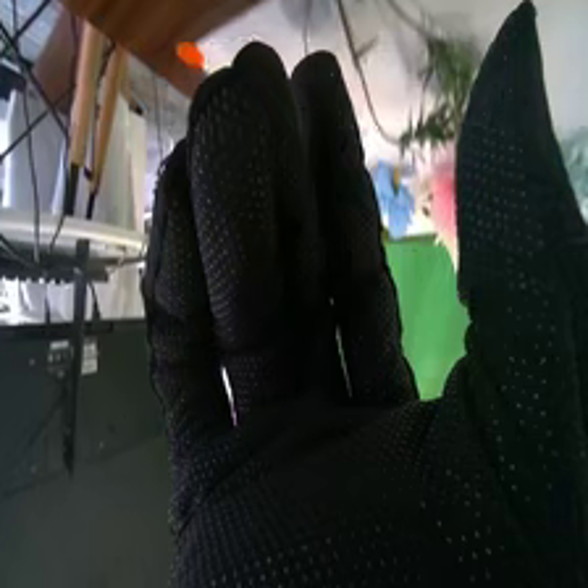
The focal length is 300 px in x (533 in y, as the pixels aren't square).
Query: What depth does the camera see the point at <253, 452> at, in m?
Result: 0.081 meters
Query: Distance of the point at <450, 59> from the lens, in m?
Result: 0.153 meters
